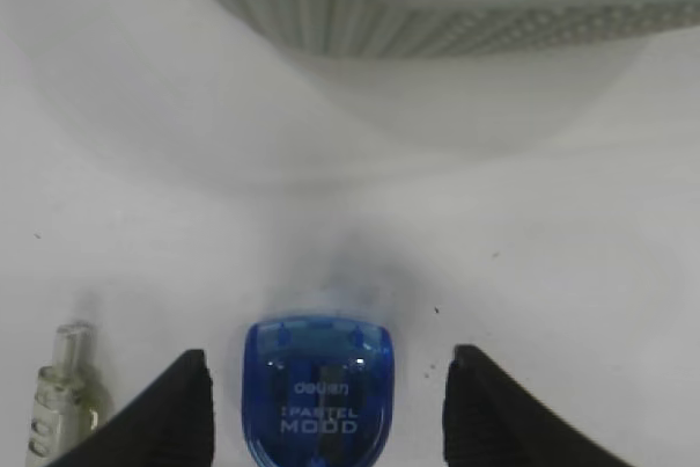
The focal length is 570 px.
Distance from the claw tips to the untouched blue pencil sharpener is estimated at 2 cm.
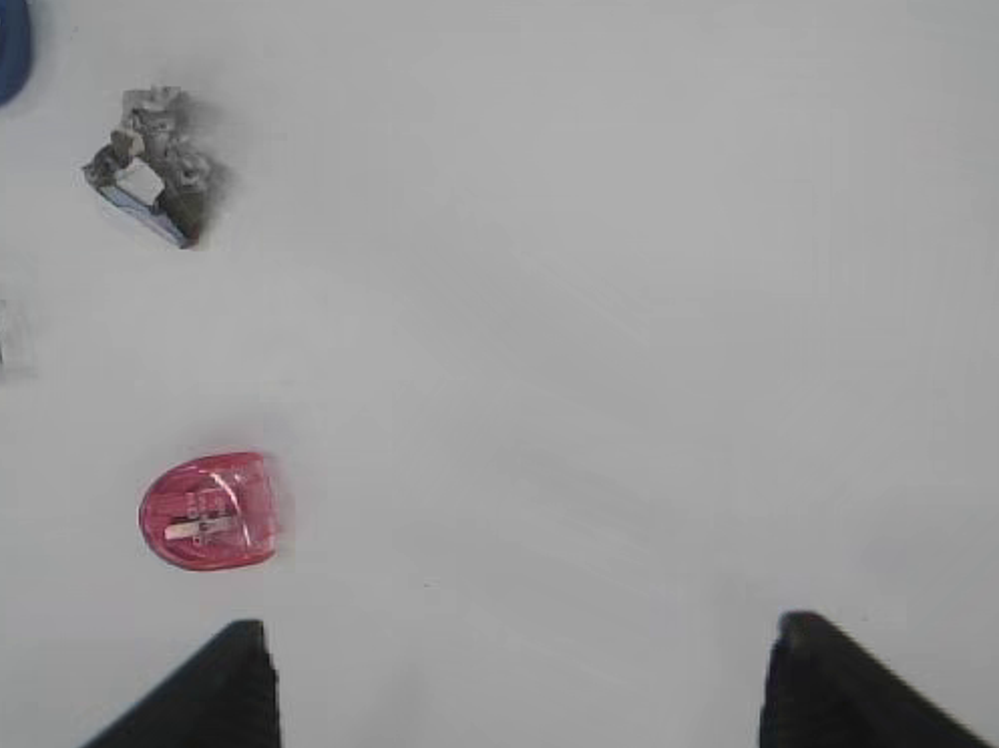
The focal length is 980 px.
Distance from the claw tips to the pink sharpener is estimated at 22 cm.
